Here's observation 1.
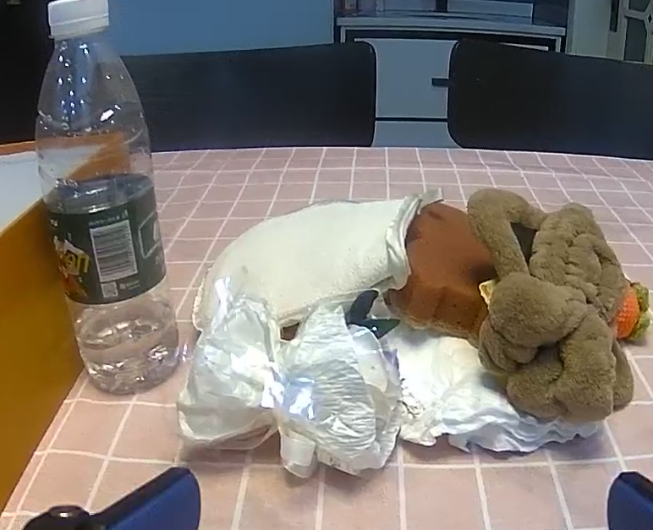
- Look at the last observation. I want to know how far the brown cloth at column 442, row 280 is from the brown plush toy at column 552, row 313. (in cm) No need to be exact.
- 7 centimetres
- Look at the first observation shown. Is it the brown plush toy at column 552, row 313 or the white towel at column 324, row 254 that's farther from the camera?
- the white towel
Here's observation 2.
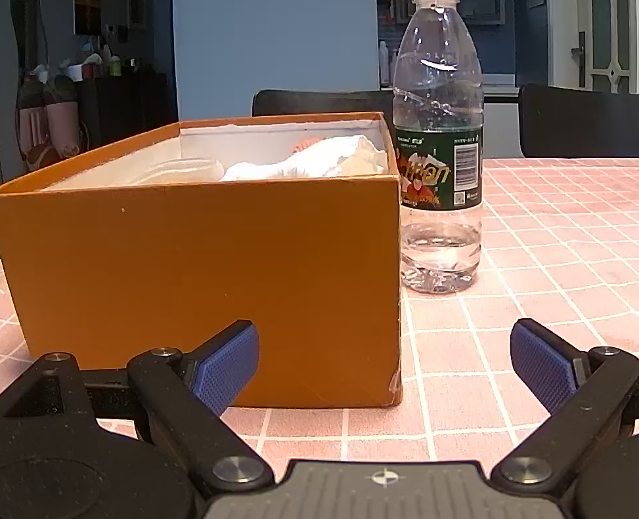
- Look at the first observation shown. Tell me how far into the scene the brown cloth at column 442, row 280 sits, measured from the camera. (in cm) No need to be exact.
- 34 centimetres
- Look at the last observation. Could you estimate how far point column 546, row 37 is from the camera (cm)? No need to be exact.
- 183 centimetres
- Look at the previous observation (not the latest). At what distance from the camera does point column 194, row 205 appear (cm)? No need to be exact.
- 60 centimetres
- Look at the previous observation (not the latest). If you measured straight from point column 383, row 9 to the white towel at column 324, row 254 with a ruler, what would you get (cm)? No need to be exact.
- 217 centimetres
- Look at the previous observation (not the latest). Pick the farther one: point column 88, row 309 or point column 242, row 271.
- point column 242, row 271
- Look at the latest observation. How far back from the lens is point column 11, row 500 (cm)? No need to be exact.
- 5 centimetres
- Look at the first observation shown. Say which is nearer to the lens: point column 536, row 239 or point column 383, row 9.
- point column 536, row 239
